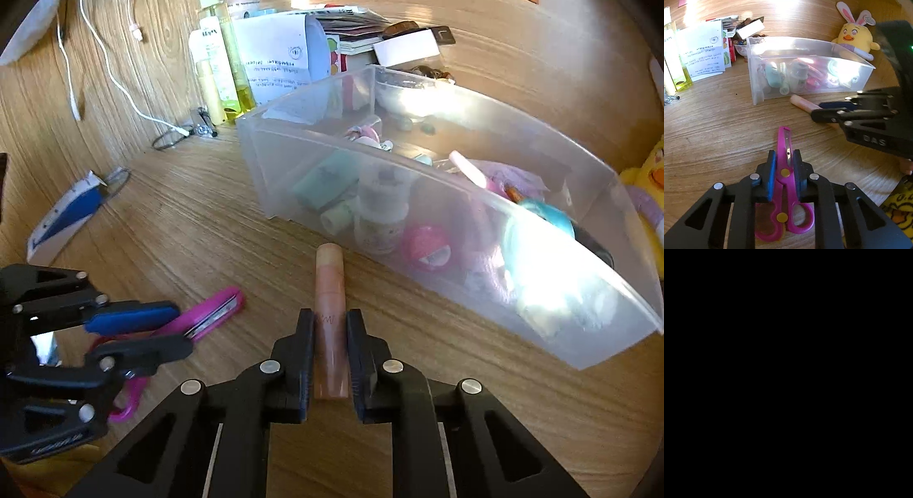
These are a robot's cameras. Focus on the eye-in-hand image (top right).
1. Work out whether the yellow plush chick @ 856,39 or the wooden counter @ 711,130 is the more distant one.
yellow plush chick
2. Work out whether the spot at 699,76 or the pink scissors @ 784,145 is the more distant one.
spot at 699,76
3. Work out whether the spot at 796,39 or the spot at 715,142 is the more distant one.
spot at 796,39
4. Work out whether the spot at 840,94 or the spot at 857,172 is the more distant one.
spot at 840,94
